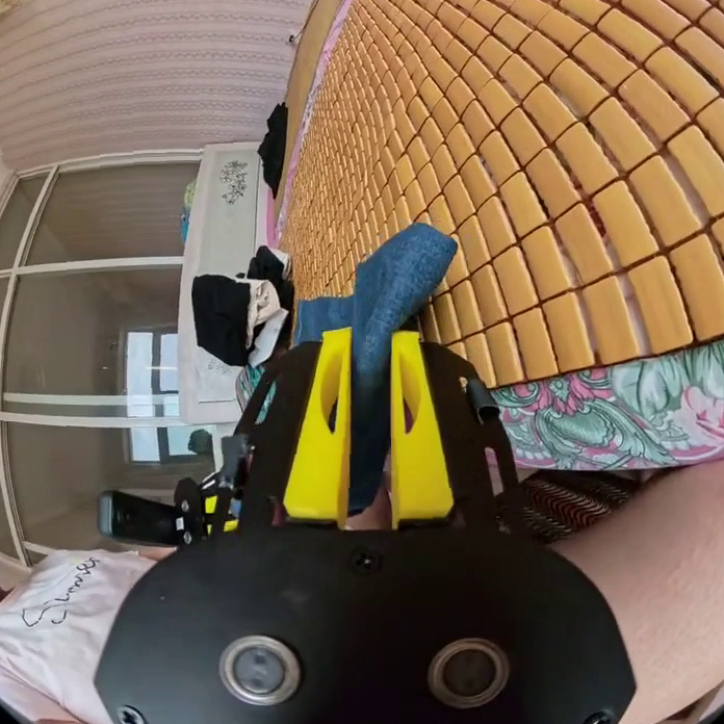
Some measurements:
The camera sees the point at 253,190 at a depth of 170.5 centimetres.
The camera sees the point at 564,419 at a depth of 15.2 centimetres.
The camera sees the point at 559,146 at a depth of 11.2 centimetres.
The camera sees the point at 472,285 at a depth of 20.4 centimetres.
